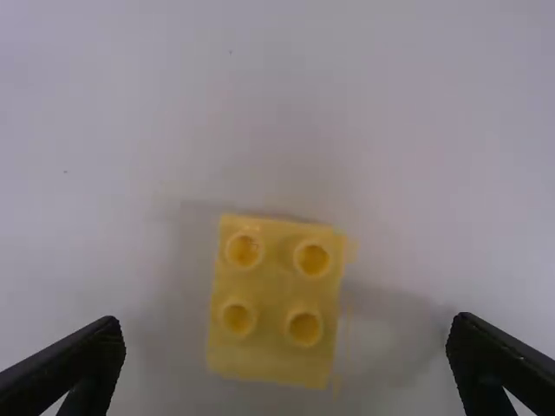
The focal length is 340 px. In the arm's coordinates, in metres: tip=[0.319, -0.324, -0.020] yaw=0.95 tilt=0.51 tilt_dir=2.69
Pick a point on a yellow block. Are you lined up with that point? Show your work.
Yellow block: pixel (272, 302)
Where the gripper would land: (289, 324)
Gap right in the picture ≈ -0.003 m
Gap up in the picture ≈ 0.010 m
Picture right, in the arm's axes = (cos(yaw), sin(yaw)) = (cos(0.95), sin(0.95)) = (0.582, 0.813)
Picture up, in the arm's axes = (-sin(yaw), cos(yaw)) = (-0.813, 0.582)
Move = gap right · picture right + gap up · picture up = -0.003 · (0.582, 0.813) + 0.010 · (-0.813, 0.582) = (-0.010, 0.003) m
New position = tip + move = (0.319, -0.324) + (-0.010, 0.003) = (0.309, -0.321) m
Length of the move = √((-0.010)² + 0.003²) = 0.010 m
Lined up (within 0.02 m)? 0.010 < 0.02, so yes
